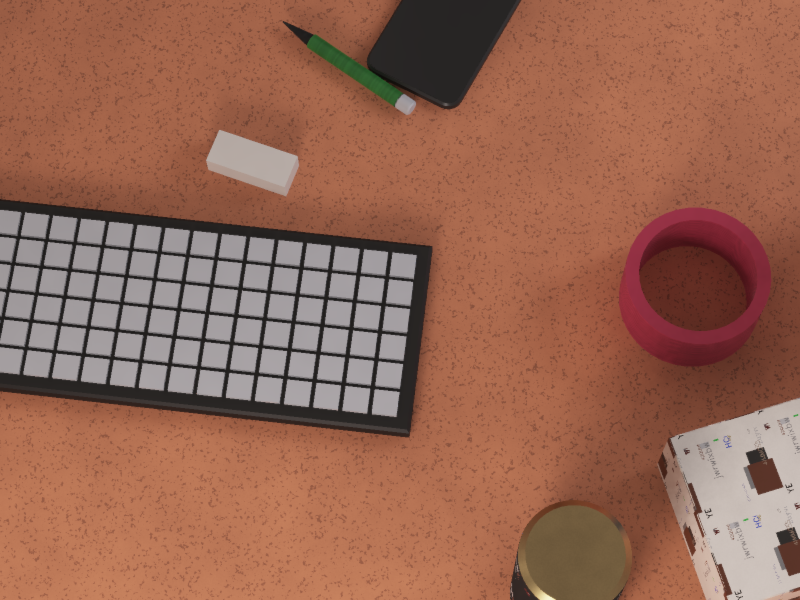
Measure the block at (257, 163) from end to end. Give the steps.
Actual size ≈ 5.9 cm
Edge pixels: (211, 148), (293, 176)
Size in the image = √((293 - 211)² + (176 - 148)²) = 87 px
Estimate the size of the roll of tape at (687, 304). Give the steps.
Actual size ≈ 10.4 cm
Edge pixels: (669, 362), (719, 211)
Size in the image = √((719 - 669)² + (362 - 211)²) = 159 px
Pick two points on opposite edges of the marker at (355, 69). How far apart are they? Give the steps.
Actual size ≈ 11.3 cm
Edge pixels: (283, 21), (413, 109)
Size in the image = √((413 - 283)² + (109 - 21)²) = 157 px
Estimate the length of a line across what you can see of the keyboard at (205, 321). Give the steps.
Actual size ≈ 13.1 cm
Edge pixels: (195, 413), (216, 223)
Size in the image = √((216 - 195)² + (413 - 223)²) = 191 px
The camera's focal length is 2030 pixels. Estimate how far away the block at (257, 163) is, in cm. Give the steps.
Distance = focal length × actual size / size in the image = 2030 × 5.9 / 87 = 137.7 cm
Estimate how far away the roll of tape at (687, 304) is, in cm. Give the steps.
Distance = focal length × actual size / size in the image = 2030 × 10.4 / 159 = 132.8 cm
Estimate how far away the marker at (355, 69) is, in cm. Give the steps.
Distance = focal length × actual size / size in the image = 2030 × 11.3 / 157 = 146.1 cm
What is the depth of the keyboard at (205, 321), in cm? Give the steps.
Distance = focal length × actual size / size in the image = 2030 × 13.1 / 191 = 139.2 cm
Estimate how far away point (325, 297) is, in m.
1.337
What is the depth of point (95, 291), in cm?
134.0
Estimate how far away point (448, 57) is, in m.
1.400
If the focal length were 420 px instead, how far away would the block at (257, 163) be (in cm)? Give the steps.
Distance = focal length × actual size / size in the image = 420 × 5.9 / 87 = 28.5 cm
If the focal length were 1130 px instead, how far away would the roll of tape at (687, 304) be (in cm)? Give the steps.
Distance = focal length × actual size / size in the image = 1130 × 10.4 / 159 = 73.9 cm
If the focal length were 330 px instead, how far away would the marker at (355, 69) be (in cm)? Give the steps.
Distance = focal length × actual size / size in the image = 330 × 11.3 / 157 = 23.8 cm
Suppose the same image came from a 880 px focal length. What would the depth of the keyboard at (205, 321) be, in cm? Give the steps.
Distance = focal length × actual size / size in the image = 880 × 13.1 / 191 = 60.4 cm
